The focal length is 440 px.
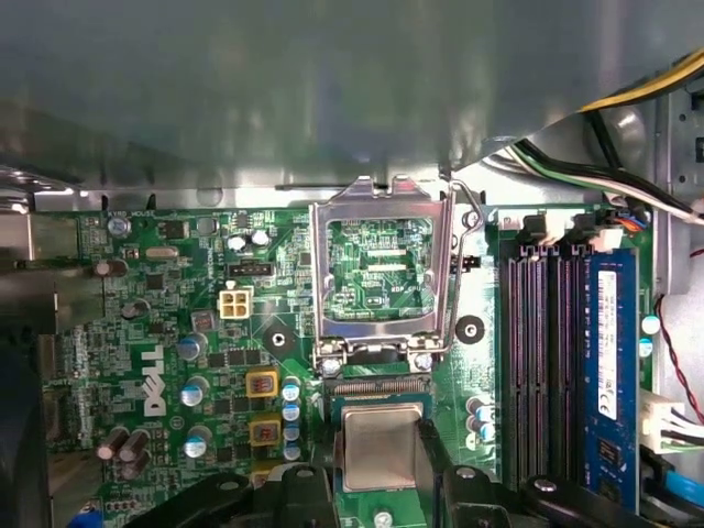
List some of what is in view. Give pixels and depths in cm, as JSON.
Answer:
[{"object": "green motherboard", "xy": [166, 331], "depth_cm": 16.0}]

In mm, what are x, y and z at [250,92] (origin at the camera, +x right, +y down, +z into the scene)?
(-16, -28, 69)

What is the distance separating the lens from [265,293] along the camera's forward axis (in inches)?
6.44

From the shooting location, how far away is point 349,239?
0.166m

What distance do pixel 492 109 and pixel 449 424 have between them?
13.2 centimetres

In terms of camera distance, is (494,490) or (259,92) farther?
(494,490)

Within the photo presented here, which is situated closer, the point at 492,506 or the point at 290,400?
the point at 492,506

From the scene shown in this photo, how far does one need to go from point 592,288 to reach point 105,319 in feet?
0.598

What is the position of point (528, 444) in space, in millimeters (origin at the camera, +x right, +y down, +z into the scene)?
(71, 70, 173)

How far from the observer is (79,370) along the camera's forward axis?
0.157 metres

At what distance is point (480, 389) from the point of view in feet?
0.574

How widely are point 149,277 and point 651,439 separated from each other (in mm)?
196

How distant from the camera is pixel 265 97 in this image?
7.1 cm

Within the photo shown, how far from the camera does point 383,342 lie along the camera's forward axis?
16.3 centimetres

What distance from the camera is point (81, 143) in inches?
3.75

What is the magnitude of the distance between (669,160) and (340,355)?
16.3cm

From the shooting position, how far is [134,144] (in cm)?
9.9

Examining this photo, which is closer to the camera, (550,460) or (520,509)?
(520,509)
